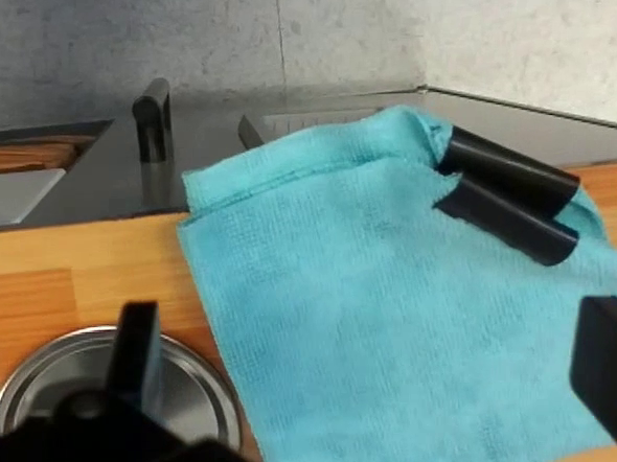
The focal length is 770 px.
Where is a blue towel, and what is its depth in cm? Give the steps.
Location: (400, 325)
Endpoints: (223, 360), (609, 239)
Size in pixels = sqrt((609 - 223)**2 + (360 - 239)**2) = 405 px
Actual size ~ 16.0 cm
Depth = focal length * actual size / size in pixels = 770 * 16.0 / 405 = 30.4 cm
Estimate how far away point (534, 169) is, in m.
0.282
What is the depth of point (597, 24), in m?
0.864
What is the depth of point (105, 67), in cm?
84.7
